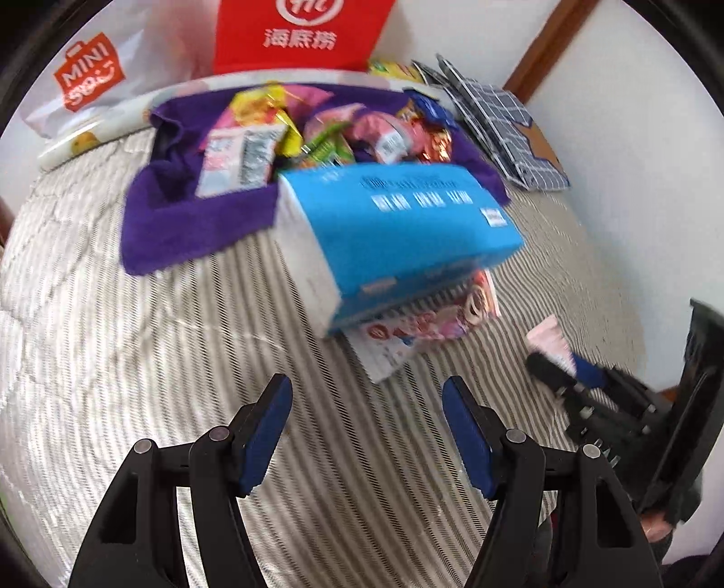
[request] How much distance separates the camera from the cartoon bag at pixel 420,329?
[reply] 0.170 meters
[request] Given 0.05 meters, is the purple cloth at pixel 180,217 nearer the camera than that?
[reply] no
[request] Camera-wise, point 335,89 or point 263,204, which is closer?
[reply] point 263,204
